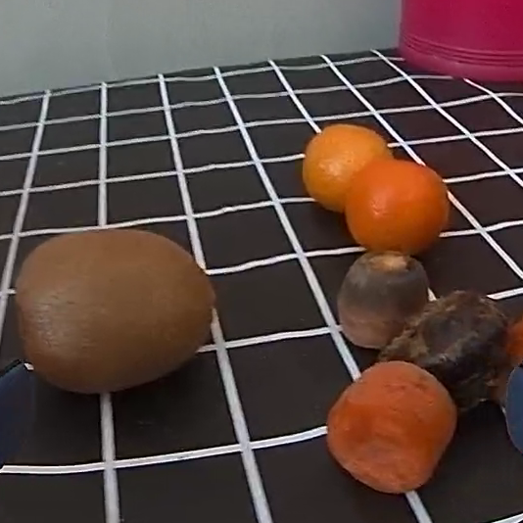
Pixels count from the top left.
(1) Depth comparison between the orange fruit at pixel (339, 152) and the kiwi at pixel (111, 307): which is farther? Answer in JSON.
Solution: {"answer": "orange fruit"}
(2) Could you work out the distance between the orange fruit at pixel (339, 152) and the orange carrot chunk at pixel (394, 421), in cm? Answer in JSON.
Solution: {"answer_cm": 14.7}
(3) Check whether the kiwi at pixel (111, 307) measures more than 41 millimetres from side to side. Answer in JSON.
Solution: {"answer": true}
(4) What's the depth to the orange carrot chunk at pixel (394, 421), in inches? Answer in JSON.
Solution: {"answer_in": 6.5}
